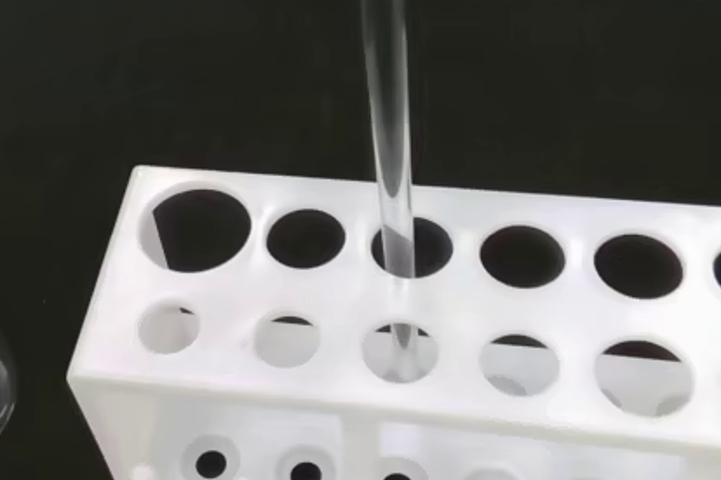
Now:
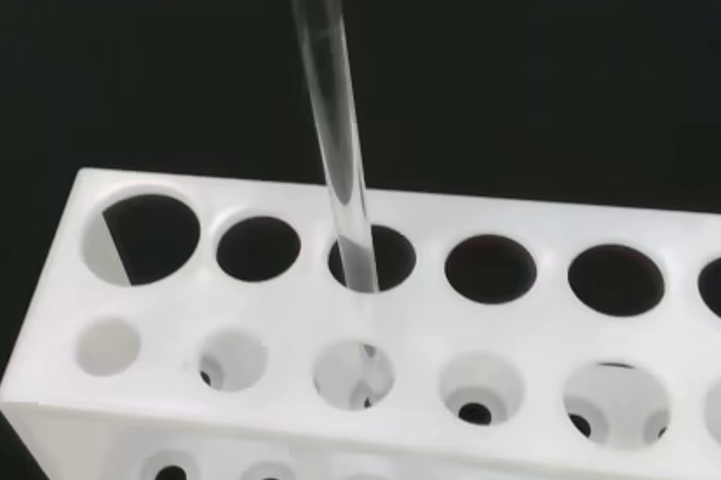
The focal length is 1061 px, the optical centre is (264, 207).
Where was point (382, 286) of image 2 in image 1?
[420, 272]
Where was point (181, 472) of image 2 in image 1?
[221, 456]
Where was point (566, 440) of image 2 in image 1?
[597, 407]
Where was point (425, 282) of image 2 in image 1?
[462, 268]
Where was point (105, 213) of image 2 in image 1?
[157, 209]
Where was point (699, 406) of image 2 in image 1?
[717, 377]
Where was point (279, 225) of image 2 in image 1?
[325, 218]
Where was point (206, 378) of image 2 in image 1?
[261, 356]
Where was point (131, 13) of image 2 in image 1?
[159, 29]
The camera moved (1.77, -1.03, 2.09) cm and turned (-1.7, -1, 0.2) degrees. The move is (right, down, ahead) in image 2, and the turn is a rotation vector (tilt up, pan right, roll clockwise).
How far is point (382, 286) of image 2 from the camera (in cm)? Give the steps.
In image 1: (420, 272)
Lens distortion: small
With the camera's turn undone = (420, 272) rotated by (1.7, 1, -0.2) degrees = (439, 240)
Shift in x = 439 − 382 = 57 px
Pixels from centre = 439 − 264 = 175 px
Depth = (focal length × move right − pixels from centre × move ahead) / shift = (1061 × 1.77 − 175 × 2.09) / 57 = (1877.97 − 365.75) / 57 = 1512.22 / 57 = 26.5 cm
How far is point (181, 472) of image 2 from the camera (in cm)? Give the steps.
In image 1: (221, 456)
Lens distortion: small
With the camera's turn undone = (221, 456) rotated by (1.7, 1, -0.2) degrees = (241, 423)
Shift in x = 241 − 181 = 60 px
Pixels from centre = 241 − 264 = -23 px
Depth = (focal length × move right − pixels from centre × move ahead) / shift = (1061 × 1.77 − (-23) × 2.09) / 60 = (1877.97 − (-48.07)) / 60 = 1926.04 / 60 = 32.1 cm
